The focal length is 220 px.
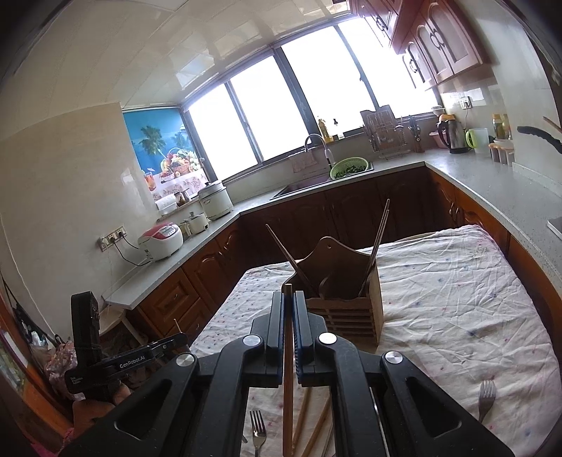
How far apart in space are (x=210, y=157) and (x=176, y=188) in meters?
0.675

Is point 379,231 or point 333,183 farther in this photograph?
point 333,183

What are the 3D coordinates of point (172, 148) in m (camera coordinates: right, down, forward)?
(-1.234, -1.019, 1.987)

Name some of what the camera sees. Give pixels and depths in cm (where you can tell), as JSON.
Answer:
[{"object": "brown chopstick", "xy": [287, 369]}, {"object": "floral-clothed table", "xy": [456, 281], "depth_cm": 33.8}]

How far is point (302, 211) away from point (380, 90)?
140.5 cm

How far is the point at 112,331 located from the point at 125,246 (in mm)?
661

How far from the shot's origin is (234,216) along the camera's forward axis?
5.428 feet

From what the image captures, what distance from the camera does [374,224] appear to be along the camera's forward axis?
138.0 cm

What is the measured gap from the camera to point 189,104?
81.90 inches

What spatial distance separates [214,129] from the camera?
2220mm

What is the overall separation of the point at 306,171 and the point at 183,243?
4.035 ft

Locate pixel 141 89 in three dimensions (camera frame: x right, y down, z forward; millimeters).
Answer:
(-1329, -1401, 1275)

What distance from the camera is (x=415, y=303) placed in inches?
13.85

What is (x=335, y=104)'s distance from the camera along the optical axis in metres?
1.706

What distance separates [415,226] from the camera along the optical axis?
126.6cm

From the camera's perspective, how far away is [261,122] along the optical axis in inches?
80.16

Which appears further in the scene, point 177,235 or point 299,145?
point 299,145

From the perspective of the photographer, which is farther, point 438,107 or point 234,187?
point 234,187
